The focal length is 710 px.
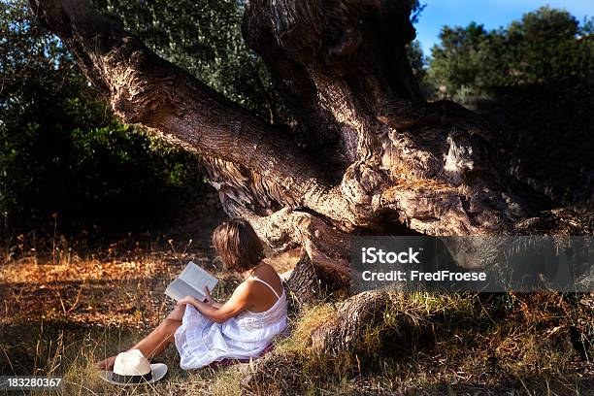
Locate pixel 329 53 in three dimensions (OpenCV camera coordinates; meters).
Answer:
(0.28, -1.24, 6.05)

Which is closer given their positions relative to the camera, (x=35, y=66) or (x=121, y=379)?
(x=121, y=379)

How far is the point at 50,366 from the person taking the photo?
18.7 ft

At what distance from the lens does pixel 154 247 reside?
10438 millimetres

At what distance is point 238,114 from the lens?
21.1 feet

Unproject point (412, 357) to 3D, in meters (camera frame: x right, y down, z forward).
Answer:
(0.85, 1.18, 5.23)

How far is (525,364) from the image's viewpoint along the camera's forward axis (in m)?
5.00

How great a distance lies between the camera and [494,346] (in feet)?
17.5

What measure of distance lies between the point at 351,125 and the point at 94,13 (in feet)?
8.56

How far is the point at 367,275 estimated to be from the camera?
6230 mm

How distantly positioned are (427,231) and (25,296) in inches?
187

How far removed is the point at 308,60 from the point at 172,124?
4.41 ft

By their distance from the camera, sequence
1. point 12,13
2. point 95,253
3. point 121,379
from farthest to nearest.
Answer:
point 95,253 > point 12,13 > point 121,379

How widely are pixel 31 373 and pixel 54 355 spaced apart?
1.01ft

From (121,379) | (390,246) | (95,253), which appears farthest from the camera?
(95,253)

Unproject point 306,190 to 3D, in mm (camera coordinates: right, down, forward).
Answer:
(84, -66, 6438)

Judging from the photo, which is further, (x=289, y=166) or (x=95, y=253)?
(x=95, y=253)

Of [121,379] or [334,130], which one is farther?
[334,130]

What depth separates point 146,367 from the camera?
5.11 m

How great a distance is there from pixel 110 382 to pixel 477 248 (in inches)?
115

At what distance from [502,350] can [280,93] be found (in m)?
3.43

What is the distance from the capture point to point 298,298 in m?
6.39

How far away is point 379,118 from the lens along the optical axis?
6.00 meters
